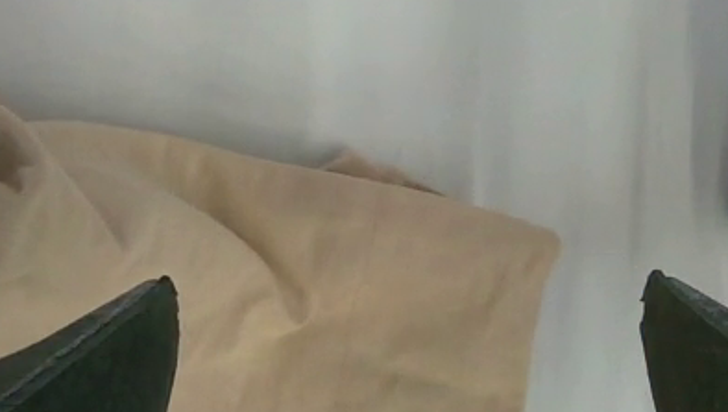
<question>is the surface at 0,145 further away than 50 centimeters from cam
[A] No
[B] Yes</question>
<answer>A</answer>
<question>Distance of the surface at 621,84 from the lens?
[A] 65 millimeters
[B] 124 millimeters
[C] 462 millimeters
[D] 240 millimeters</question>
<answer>C</answer>
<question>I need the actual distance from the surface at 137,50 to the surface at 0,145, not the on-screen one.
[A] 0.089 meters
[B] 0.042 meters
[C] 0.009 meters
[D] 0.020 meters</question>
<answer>A</answer>
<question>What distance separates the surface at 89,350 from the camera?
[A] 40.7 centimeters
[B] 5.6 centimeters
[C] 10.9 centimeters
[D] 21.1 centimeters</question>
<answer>C</answer>
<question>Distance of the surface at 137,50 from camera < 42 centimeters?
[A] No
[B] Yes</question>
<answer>B</answer>
